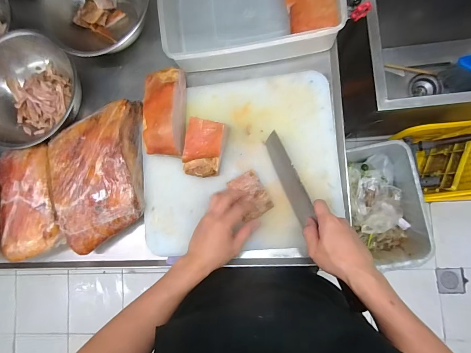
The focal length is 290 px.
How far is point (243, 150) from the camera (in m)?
0.562
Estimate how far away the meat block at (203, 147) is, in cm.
55.1
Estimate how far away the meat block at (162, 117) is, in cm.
56.7
